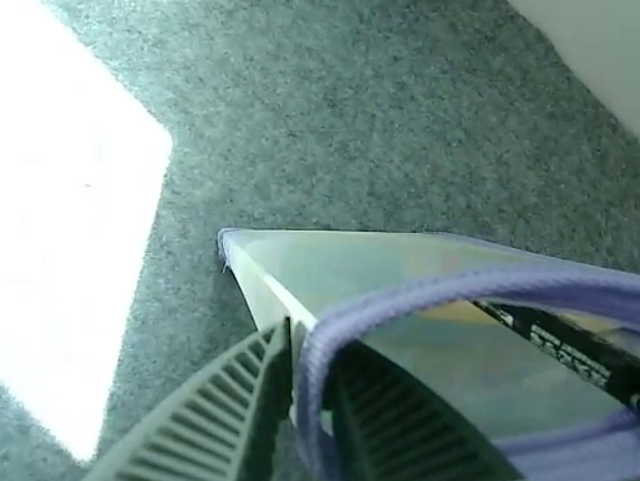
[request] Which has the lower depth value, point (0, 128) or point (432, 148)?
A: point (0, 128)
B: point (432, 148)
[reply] A
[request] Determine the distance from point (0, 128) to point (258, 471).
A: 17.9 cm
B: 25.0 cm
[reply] B
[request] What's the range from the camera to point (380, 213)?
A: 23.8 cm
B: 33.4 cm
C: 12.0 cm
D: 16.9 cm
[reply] B
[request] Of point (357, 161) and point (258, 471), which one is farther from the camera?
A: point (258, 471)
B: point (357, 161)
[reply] B
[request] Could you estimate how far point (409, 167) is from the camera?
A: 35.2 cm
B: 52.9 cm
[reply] A
